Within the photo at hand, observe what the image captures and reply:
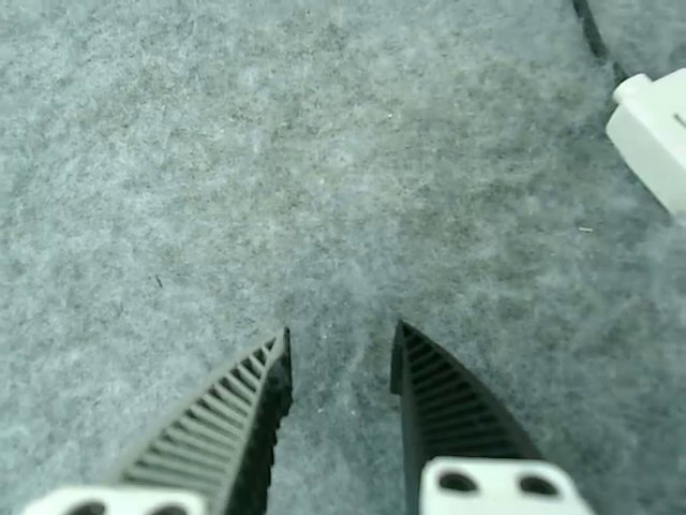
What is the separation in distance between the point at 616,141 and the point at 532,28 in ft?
0.18

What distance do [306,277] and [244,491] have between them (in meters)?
0.09

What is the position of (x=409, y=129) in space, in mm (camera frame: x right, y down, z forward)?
(25, -46, 173)

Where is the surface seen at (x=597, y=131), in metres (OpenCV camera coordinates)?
(0.088, -0.043, 0.166)

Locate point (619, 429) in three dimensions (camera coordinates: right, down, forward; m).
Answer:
(0.080, 0.049, 0.139)

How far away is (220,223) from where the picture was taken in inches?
6.67

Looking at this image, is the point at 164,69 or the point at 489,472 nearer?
the point at 489,472

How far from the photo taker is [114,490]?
0.230 feet

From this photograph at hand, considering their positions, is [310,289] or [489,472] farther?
[310,289]

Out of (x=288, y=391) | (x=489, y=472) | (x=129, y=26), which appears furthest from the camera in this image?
(x=129, y=26)

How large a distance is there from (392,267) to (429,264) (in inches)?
0.47

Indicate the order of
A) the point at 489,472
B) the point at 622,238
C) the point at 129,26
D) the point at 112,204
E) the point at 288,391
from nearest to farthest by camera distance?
1. the point at 489,472
2. the point at 288,391
3. the point at 622,238
4. the point at 112,204
5. the point at 129,26

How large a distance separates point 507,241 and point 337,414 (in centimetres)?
7.7

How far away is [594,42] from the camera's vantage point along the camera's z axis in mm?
175

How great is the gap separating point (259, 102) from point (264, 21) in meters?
0.04

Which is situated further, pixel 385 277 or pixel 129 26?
pixel 129 26

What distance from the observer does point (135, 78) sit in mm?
191

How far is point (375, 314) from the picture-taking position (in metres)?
0.15

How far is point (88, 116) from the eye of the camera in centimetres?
18.8

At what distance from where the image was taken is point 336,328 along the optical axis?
155 mm

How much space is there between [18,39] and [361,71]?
0.15 metres

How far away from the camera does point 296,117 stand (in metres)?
0.18

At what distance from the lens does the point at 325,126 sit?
17.7 cm
